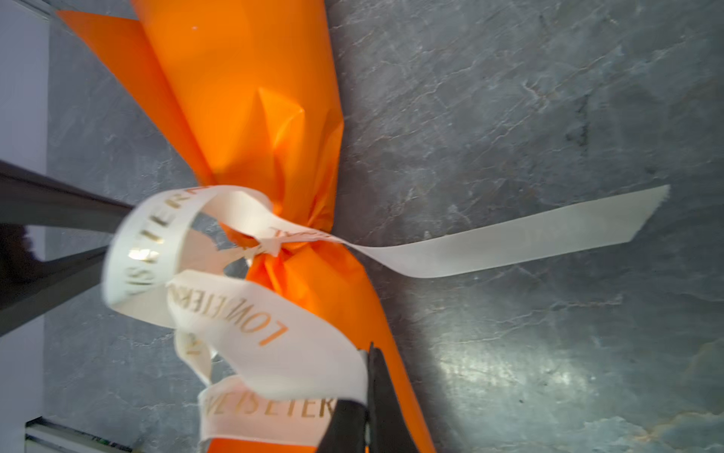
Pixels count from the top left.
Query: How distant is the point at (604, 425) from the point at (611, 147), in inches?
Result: They're about 5.8 in apart.
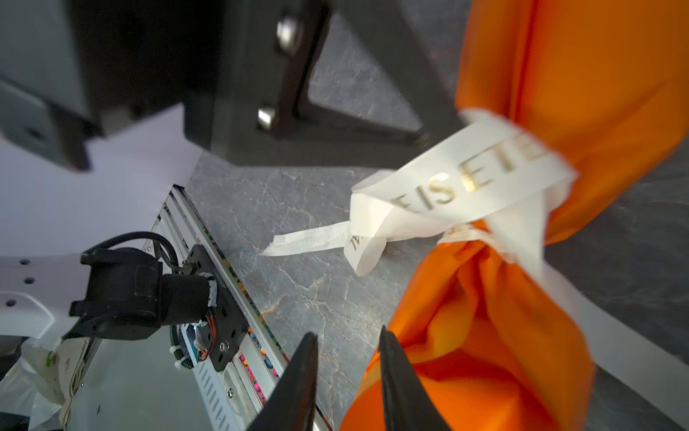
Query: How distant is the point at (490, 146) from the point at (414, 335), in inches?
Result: They're about 4.3 in apart.
